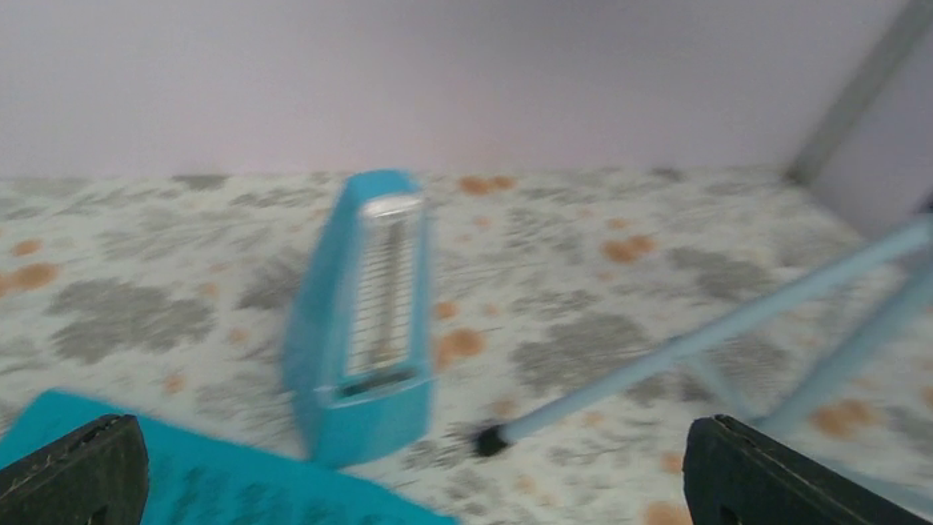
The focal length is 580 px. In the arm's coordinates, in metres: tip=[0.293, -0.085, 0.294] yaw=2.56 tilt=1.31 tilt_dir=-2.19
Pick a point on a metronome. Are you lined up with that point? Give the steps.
Metronome: pixel (365, 307)
Where the gripper would land if it went straight down: below the image
Offset right in the image: about -0.004 m
Offset up in the image: about 0.185 m
Image right, in the arm's axes = (cos(yaw), sin(yaw)) = (cos(2.56), sin(2.56)) = (-0.836, 0.549)
Image up, in the arm's axes = (-sin(yaw), cos(yaw)) = (-0.549, -0.836)
Move = offset right * image right + offset up * image up = -0.004 * (-0.836, 0.549) + 0.185 * (-0.549, -0.836) = (-0.098, -0.157) m
New position = tip + move = (0.293, -0.085) + (-0.098, -0.157) = (0.195, -0.242) m
Distance to move = sqrt((-0.098)^2 + (-0.157)^2) = 0.185 m
Lined up (within 0.02 m)? 0.185 >= 0.02, so no
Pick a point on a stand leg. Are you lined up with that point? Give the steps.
Stand leg: pixel (705, 340)
Where the gripper would land if it went straight down: below the image
Offset right in the image: about 0.203 m
Offset up in the image: about 0.178 m
Image right, in the arm's axes = (cos(yaw), sin(yaw)) = (cos(2.56), sin(2.56)) = (-0.836, 0.549)
Image up, in the arm's axes = (-sin(yaw), cos(yaw)) = (-0.549, -0.836)
Move = offset right * image right + offset up * image up = 0.203 * (-0.836, 0.549) + 0.178 * (-0.549, -0.836) = (-0.267, -0.037) m
New position = tip + move = (0.293, -0.085) + (-0.267, -0.037) = (0.026, -0.122) m
Distance to move = sqrt((-0.267)^2 + (-0.037)^2) = 0.270 m
Lined up (within 0.02 m)? 0.270 >= 0.02, so no
